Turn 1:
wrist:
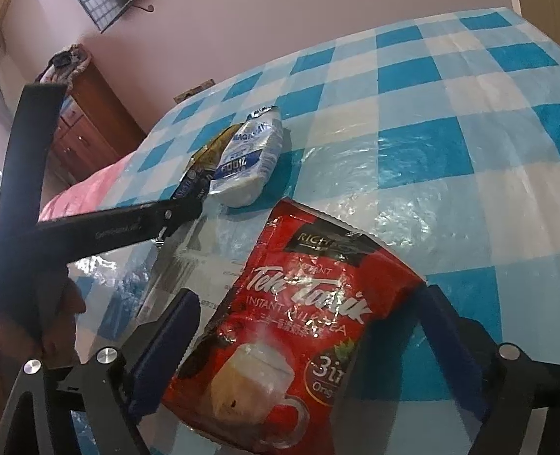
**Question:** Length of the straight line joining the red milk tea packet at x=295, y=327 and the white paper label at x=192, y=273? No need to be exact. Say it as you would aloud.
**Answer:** Eight centimetres.

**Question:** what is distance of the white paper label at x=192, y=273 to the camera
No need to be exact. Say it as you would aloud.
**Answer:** Sixteen centimetres.

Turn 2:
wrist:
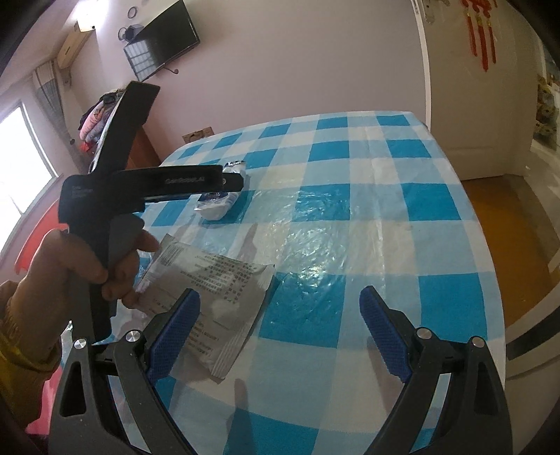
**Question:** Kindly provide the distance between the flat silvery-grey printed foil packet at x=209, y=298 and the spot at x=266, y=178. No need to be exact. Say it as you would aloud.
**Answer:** Eighteen centimetres.

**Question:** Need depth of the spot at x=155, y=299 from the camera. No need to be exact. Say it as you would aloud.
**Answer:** Sixteen centimetres.

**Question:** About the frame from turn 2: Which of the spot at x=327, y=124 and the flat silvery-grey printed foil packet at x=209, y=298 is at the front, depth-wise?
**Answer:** The flat silvery-grey printed foil packet at x=209, y=298.

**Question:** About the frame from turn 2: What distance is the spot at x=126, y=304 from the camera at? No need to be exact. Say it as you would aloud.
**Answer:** Fifteen centimetres.

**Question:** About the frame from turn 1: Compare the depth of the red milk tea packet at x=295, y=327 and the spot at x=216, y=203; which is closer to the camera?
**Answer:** The red milk tea packet at x=295, y=327.

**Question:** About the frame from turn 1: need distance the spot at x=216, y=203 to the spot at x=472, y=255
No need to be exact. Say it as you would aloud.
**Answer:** Nineteen centimetres.

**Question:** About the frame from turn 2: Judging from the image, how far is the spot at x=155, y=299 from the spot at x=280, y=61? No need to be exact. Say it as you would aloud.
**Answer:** One hundred forty-one centimetres.

